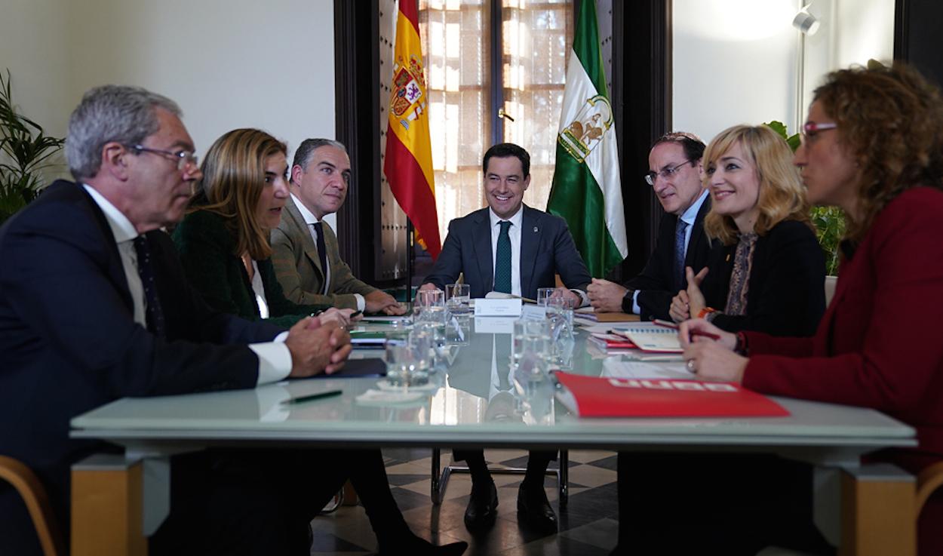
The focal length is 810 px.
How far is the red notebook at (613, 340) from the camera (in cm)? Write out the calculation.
Edges: (590, 335), (636, 348)
Physical size ≈ 12.6 cm
Size in pixels = √((636 − 590)² + (348 − 335)²) = 48 px
Depth = focal length × physical size / size in pixels = 810 × 12.6 / 48 = 212.6 cm
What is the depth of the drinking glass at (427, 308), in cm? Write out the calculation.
Edges: (432, 288), (432, 327)
Physical size ≈ 12.0 cm
Size in pixels = 327 − 288 = 39 px
Depth = focal length × physical size / size in pixels = 810 × 12.0 / 39 = 249.2 cm
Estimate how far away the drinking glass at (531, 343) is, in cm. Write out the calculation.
Edges: (519, 318), (519, 362)
Physical size ≈ 9.5 cm
Size in pixels = 362 − 318 = 44 px
Depth = focal length × physical size / size in pixels = 810 × 9.5 / 44 = 174.9 cm
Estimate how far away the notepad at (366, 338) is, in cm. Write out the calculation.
Edges: (350, 339), (387, 340)
Physical size ≈ 9.4 cm
Size in pixels = √((387 − 350)² + (340 − 339)²) = 37 px
Depth = focal length × physical size / size in pixels = 810 × 9.4 / 37 = 205.8 cm
